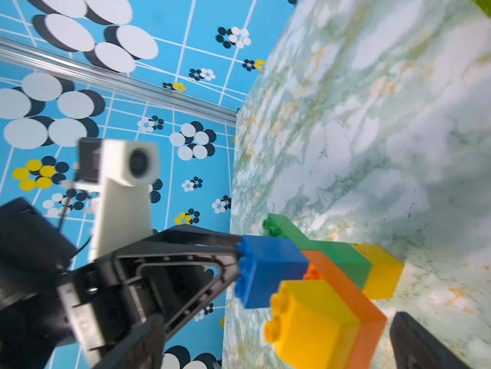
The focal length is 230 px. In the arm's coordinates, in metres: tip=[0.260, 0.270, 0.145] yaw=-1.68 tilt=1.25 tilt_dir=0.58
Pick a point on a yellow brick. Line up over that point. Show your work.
Yellow brick: at (310, 332)
Where the gripper would land: (325, 323)
Gap right in the image ≈ -0.006 m
Gap up in the image ≈ -0.005 m
Image right, in the arm's axes = (cos(yaw), sin(yaw)) = (cos(-1.68), sin(-1.68)) = (-0.109, -0.994)
Image up, in the arm's axes = (-sin(yaw), cos(yaw)) = (0.994, -0.109)
Move = gap right × image right + gap up × image up = -0.006 × (-0.109, -0.994) + (-0.005) × (0.994, -0.109) = (-0.004, 0.007) m
Target = tip + move = (0.260, 0.270) + (-0.004, 0.007) = (0.256, 0.277) m
Length of the move = √((-0.004)² + 0.007²) = 0.008 m
Lined up to begin with (within 0.02 m)? 0.008 < 0.02, so yes
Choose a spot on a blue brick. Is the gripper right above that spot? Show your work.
Blue brick: at (271, 262)
Where the gripper would land: (325, 323)
Gap right in the image ≈ -0.031 m
Gap up in the image ≈ 0.028 m
Image right, in the arm's axes = (cos(yaw), sin(yaw)) = (cos(-1.68), sin(-1.68)) = (-0.109, -0.994)
Image up, in the arm's axes = (-sin(yaw), cos(yaw)) = (0.994, -0.109)
Move = gap right × image right + gap up × image up = -0.031 × (-0.109, -0.994) + 0.028 × (0.994, -0.109) = (0.031, 0.028) m
Target = tip + move = (0.260, 0.270) + (0.031, 0.028) = (0.291, 0.298) m
Length of the move = √(0.031² + 0.028²) = 0.042 m
Lined up (within 0.02 m)? 0.042 ≥ 0.02, so no
